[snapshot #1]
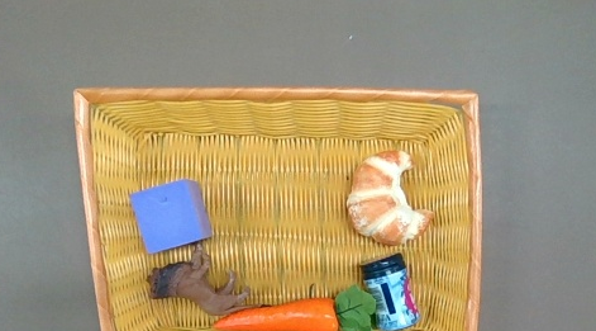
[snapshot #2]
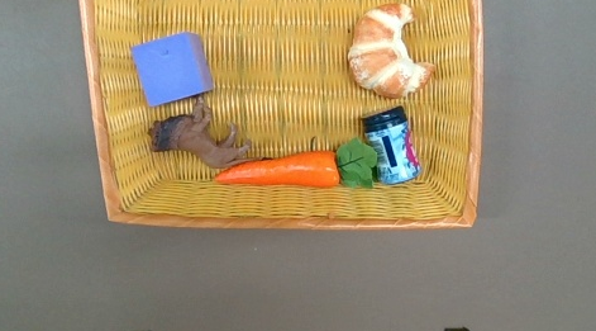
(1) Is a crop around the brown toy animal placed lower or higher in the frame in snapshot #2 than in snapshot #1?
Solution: Higher
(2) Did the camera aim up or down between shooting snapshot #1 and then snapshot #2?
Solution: Down
